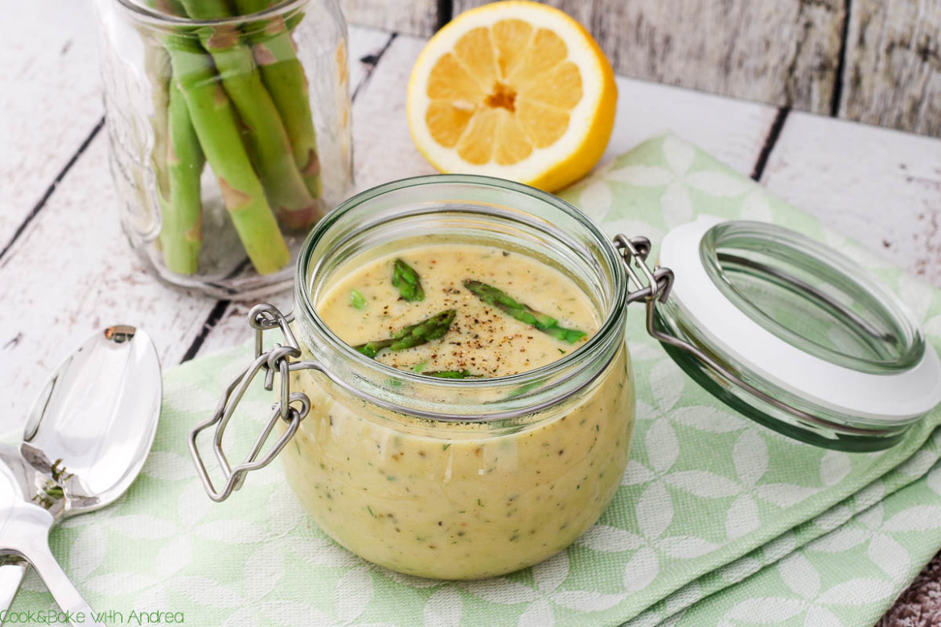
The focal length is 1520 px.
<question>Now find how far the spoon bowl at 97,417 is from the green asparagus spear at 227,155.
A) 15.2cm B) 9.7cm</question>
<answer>B)</answer>
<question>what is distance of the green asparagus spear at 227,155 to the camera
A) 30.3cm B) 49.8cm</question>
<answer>B)</answer>
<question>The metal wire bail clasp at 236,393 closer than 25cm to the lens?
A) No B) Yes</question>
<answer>A)</answer>
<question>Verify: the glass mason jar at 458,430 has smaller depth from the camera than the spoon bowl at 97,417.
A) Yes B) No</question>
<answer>A)</answer>
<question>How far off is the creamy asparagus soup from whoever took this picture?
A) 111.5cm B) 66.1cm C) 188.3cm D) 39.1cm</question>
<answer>D)</answer>
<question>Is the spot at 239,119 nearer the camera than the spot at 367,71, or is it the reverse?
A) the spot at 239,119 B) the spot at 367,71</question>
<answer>A)</answer>
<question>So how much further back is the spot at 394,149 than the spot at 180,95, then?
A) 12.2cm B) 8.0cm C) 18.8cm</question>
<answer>A)</answer>
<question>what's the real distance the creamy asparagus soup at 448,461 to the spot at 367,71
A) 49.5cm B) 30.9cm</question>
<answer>B)</answer>
